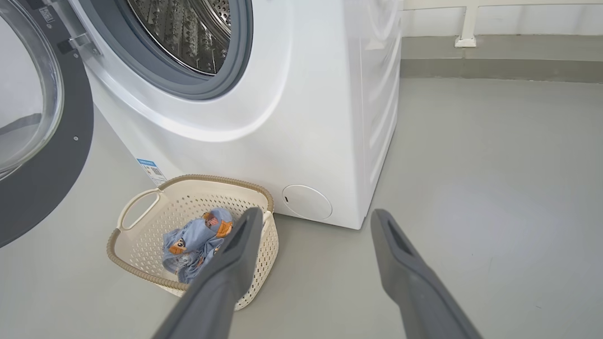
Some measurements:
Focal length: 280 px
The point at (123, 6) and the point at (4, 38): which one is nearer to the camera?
point at (4, 38)
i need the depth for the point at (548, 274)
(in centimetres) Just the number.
44.1
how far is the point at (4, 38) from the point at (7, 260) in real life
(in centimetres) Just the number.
68.1
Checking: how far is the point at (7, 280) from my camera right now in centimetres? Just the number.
68.8
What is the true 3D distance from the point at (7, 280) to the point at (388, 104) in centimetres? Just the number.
108.2
